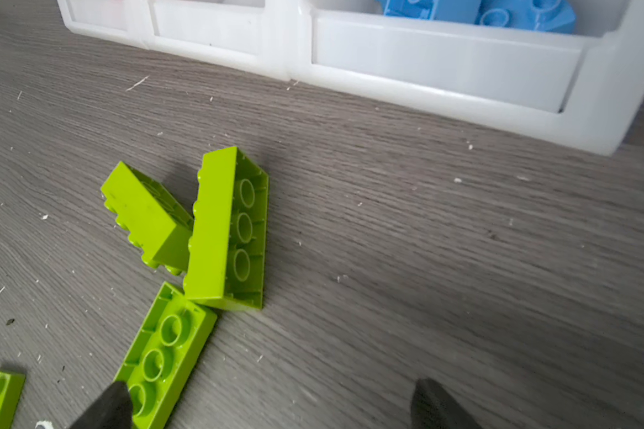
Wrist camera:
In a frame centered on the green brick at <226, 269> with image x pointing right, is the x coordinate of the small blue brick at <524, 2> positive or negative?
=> positive
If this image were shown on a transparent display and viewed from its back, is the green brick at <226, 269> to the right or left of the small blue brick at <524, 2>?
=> right
